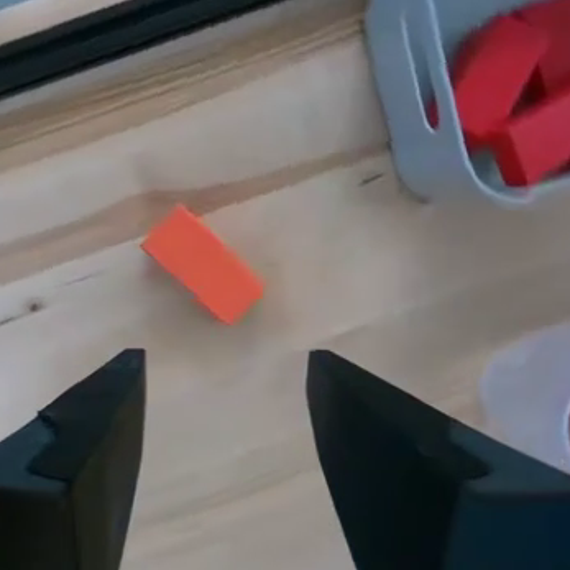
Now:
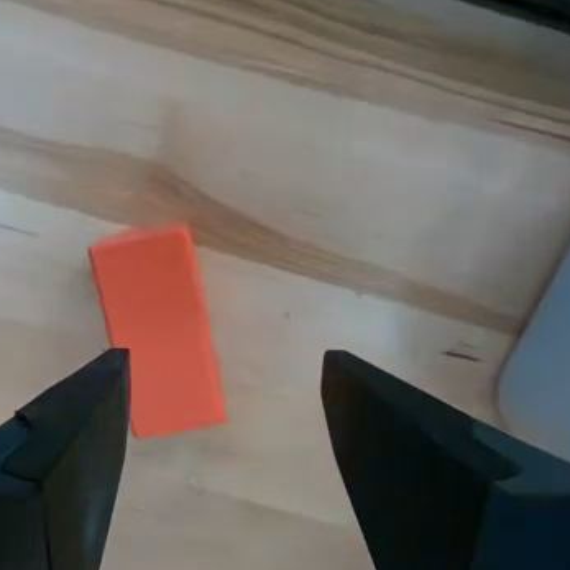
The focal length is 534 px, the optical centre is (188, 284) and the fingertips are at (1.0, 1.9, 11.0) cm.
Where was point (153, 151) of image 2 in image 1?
[142, 186]
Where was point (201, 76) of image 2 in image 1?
[141, 135]
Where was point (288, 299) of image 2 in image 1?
[266, 210]
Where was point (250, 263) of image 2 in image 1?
[233, 205]
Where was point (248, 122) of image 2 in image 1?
[180, 140]
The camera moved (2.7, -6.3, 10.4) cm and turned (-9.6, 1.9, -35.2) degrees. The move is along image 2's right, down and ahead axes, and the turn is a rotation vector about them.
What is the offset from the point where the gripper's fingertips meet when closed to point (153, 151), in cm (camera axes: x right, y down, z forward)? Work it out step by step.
Match in image 1: (142, 186)
Lens distortion: small
Corrected for the turn = (142, 186) rotated by (9.6, -1.9, 35.2) degrees = (218, 80)
Parallax in y = 80 - 151 = -71 px
Pixels from centre = 80 - 284 = -204 px
Depth = (focal length · move down - pixels from centre · move ahead) / parallax = (534 · (-6.3) - (-204) · 10.4) / (-71) = (-3364.2 - (-2121.6)) / (-71) = -1242.6 / (-71) = 17.5 cm
Right of the camera = (x - centre x) · depth / focal length = (153 - 188) · 17.5 / 534 = -1.1 cm
Down from the camera = (y - centre y) · depth / focal length = (151 - 284) · 17.5 / 534 = -4.4 cm
Offset = (right, down, depth) - fingertips = (-1.1, -4.4, 17.5) - (1.0, 1.9, 11.0) = (-2.1, -6.3, 6.5) cm
Between the fingers? no
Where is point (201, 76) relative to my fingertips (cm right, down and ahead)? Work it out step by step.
Match in image 1: (141, 135)
Lens distortion: small
Corrected for the turn = (141, 135) rotated by (9.6, -1.9, 35.2) degrees = (249, 33)
Parallax in x = 249 - 201 = 48 px
Pixels from centre = 249 - 188 = 61 px
Depth = (focal length · move right - pixels from centre · move ahead) / parallax = (534 · 2.7 - 61 · 10.4) / 48 = (1441.8 - 634.4) / 48 = 807.4 / 48 = 16.8 cm
Right of the camera = (x - centre x) · depth / focal length = (201 - 188) · 16.8 / 534 = 0.4 cm
Down from the camera = (y - centre y) · depth / focal length = (76 - 284) · 16.8 / 534 = -6.5 cm
Offset = (right, down, depth) - fingertips = (0.4, -6.5, 16.8) - (1.0, 1.9, 11.0) = (-0.6, -8.4, 5.8) cm
Between the fingers? no
